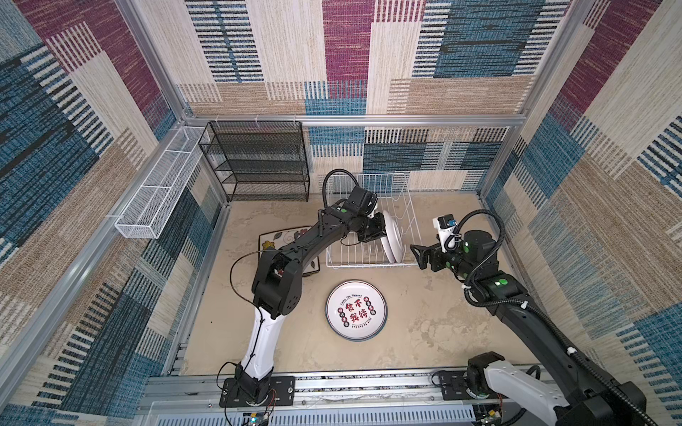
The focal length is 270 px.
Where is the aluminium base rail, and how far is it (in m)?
(400, 399), 0.741 m
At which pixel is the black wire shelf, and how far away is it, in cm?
(253, 160), 111.2 cm
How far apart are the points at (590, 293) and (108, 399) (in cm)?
125.4
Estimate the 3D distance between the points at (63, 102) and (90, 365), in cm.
56.6
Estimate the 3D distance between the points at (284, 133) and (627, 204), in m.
1.004
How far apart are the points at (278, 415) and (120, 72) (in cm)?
98.8
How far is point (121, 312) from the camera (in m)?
0.688
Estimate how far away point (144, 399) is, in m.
0.749
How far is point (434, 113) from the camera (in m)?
0.968
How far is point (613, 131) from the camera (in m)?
0.651
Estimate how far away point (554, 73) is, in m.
0.832
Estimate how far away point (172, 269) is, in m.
0.891
